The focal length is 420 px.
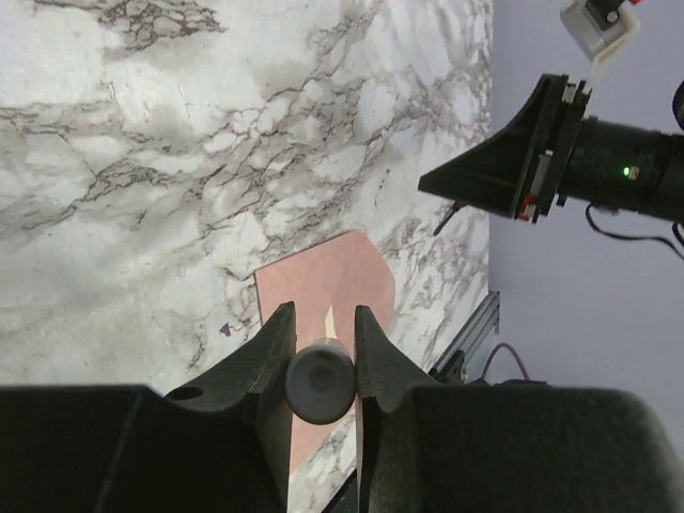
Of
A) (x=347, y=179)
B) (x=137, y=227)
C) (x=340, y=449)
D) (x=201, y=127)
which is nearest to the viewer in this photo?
(x=137, y=227)

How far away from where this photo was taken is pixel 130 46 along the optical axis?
187 mm

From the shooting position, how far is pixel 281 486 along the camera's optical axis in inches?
3.69

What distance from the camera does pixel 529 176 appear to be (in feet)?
0.969

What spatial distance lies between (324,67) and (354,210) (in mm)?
114

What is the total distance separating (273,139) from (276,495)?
224 mm

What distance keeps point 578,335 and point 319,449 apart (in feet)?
1.958

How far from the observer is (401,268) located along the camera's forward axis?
45.1cm

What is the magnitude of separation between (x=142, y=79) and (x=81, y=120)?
3.6 cm

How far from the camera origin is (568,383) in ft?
2.594

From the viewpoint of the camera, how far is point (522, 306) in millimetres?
790

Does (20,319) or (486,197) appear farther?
(486,197)

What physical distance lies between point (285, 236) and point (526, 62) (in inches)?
22.45

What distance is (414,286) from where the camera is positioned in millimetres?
485

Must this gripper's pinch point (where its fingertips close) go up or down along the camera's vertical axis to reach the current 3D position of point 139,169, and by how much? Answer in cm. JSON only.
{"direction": "up", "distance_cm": 6.2}

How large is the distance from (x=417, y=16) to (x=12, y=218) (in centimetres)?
40.7

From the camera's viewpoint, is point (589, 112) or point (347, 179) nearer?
point (347, 179)

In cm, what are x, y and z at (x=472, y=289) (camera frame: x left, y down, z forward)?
(-21.1, 4.5, 69.5)

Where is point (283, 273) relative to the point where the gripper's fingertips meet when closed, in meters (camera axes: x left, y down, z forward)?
(0.036, -0.011, 0.139)

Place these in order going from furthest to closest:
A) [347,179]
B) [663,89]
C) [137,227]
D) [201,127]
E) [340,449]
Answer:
[663,89] → [340,449] → [347,179] → [201,127] → [137,227]

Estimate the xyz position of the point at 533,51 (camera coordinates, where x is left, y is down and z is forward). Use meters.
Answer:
(-0.293, -0.326, 0.645)

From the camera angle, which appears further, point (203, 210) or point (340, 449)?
point (340, 449)

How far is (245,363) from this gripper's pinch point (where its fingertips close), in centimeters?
6.1

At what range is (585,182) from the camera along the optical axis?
0.934ft

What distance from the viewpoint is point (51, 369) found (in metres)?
0.173

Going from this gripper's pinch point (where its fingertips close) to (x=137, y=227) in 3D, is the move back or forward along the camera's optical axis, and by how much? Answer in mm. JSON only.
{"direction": "forward", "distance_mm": 50}

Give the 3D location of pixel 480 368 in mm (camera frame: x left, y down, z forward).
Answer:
(-251, 198, 777)
